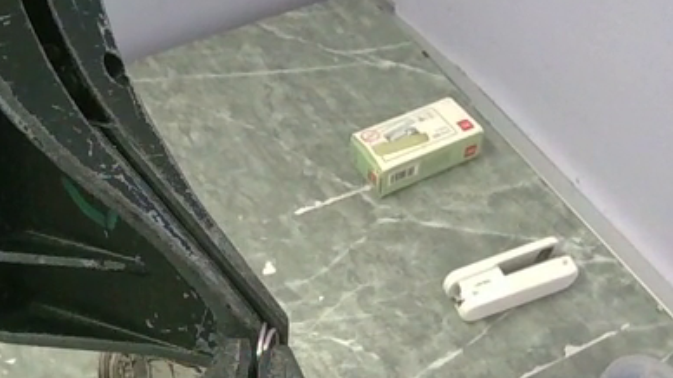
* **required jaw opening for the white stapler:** 4.3 centimeters
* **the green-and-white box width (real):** 6.2 centimeters
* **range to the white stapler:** 53.5 centimeters
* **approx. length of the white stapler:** 10.2 centimeters
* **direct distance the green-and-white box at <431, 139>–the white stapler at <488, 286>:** 15.8 centimeters
